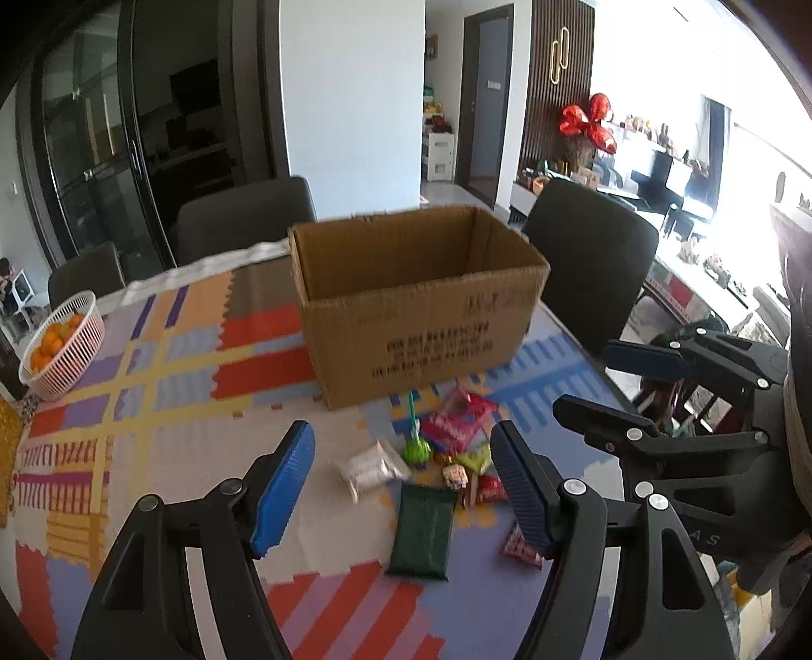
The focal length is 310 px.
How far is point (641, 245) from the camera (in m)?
0.53
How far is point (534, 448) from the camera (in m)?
0.30
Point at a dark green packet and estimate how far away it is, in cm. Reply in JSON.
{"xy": [421, 549], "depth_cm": 22.1}
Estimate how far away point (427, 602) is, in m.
0.19
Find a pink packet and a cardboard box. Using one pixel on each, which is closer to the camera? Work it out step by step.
Pink packet: pixel (452, 427), depth ≈ 29.9 cm
Cardboard box: pixel (415, 299), depth ≈ 24.3 cm
Depths: 24.3 < 29.9
Closer to the camera: cardboard box
